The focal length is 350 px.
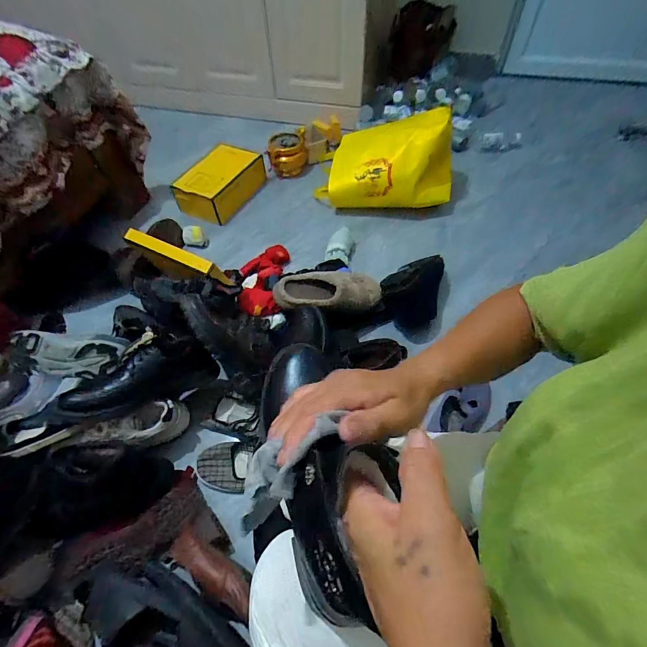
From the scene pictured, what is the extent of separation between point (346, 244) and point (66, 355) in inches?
29.45

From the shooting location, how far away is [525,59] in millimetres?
1606

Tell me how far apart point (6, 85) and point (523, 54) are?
189.6 centimetres

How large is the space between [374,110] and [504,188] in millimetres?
564

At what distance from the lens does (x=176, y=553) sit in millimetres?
617

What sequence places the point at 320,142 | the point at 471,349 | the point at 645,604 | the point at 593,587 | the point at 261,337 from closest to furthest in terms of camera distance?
1. the point at 645,604
2. the point at 593,587
3. the point at 471,349
4. the point at 261,337
5. the point at 320,142

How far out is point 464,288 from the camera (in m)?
1.01

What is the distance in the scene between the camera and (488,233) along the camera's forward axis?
1109mm

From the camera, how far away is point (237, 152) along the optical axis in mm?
1197

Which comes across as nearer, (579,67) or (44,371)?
(44,371)

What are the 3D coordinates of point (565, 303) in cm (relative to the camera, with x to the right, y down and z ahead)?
(21.7, -1.8, 31.6)

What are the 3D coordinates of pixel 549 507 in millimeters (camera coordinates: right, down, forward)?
(158, 129, 248)

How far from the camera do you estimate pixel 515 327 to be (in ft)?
1.19

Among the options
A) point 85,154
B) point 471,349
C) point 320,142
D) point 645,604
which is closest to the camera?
point 645,604

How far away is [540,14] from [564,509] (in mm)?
2008

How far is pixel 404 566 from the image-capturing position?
0.16 meters

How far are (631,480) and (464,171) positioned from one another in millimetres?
1265

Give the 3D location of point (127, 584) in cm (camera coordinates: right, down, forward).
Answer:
(-31.5, 42.1, 56.9)

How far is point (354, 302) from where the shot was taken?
0.83m

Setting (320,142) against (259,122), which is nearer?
(320,142)

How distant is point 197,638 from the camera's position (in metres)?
0.52

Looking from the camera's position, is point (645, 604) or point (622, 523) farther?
point (622, 523)

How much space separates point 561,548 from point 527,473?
0.177 feet
